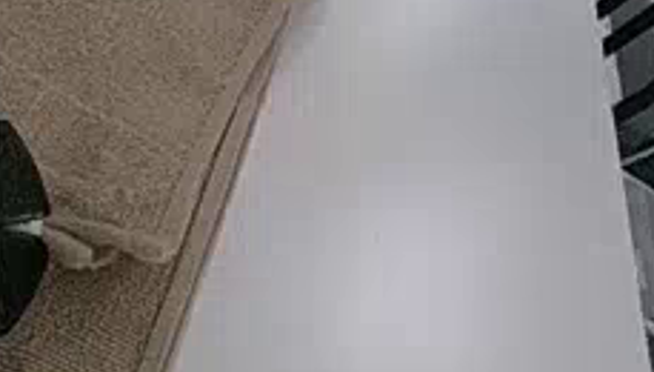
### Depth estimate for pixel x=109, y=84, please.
Around 23.9cm.

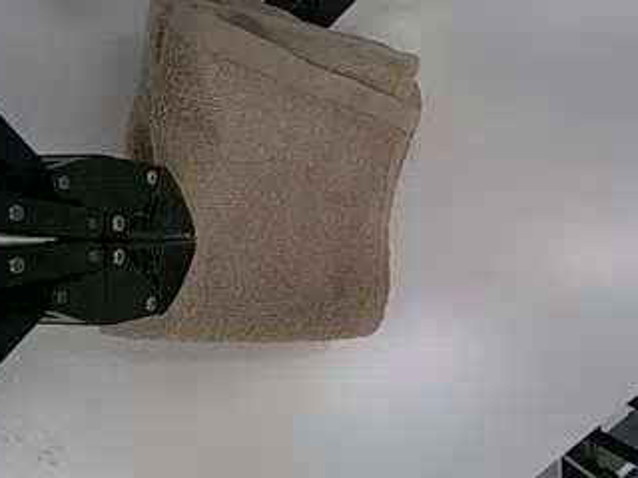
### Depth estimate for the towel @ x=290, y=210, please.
Around 26.4cm.

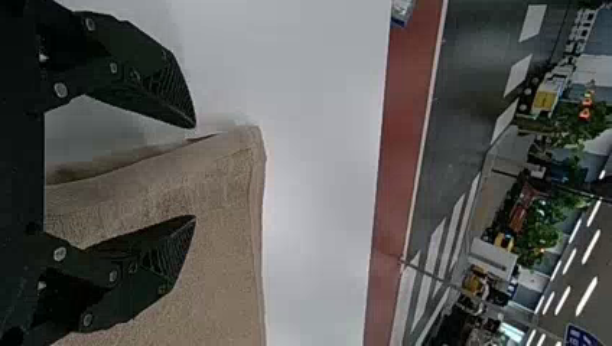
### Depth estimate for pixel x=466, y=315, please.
Around 801.6cm.

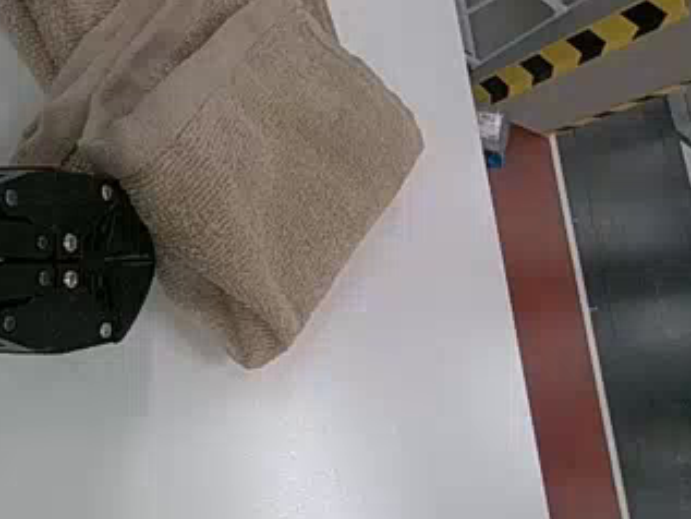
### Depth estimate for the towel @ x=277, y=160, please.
Around 21.3cm.

